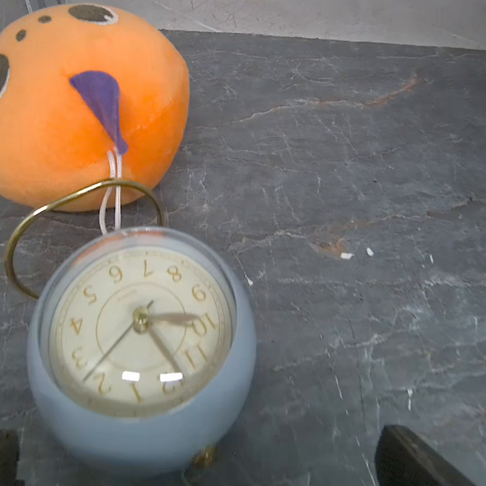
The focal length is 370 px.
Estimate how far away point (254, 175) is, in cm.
25.2
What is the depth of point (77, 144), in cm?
16.6
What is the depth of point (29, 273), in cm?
20.5
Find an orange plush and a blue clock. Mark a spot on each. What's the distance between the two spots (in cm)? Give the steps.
Orange plush: pixel (79, 106), depth ≈ 16.1 cm
Blue clock: pixel (142, 350), depth ≈ 12.9 cm
Offset across the image ≈ 9.7 cm
Depth offset = 16.1 - 12.9 = 3.2 cm
Distance = sqrt(offset across the image^2 + depth offset^2) = sqrt(9.7^2 + 3.2^2) = 10.2 cm
